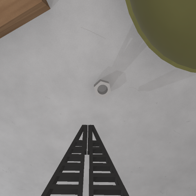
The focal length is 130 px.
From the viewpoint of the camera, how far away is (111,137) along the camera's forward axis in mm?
200

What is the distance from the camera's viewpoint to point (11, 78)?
158 millimetres

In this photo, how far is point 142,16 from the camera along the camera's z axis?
0.391 feet

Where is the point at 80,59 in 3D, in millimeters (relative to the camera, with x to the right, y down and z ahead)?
(-22, -47, 154)

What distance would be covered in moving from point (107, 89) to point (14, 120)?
0.462 ft

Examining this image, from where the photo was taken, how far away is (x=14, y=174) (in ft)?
0.726

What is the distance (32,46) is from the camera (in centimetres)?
14.6

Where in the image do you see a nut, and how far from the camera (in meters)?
(104,93), 0.166 meters

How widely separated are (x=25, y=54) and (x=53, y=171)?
196 mm

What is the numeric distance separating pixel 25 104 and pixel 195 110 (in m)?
0.237

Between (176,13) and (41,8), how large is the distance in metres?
0.138

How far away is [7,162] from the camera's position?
0.689 ft

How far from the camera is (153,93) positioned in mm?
176

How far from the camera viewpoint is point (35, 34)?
0.141 meters

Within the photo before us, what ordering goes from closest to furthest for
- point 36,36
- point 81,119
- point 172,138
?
point 36,36, point 81,119, point 172,138

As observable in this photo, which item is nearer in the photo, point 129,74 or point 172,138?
point 129,74

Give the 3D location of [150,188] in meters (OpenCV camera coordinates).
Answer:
(0.099, 0.172, 0.250)

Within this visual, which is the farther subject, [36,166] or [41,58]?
[36,166]
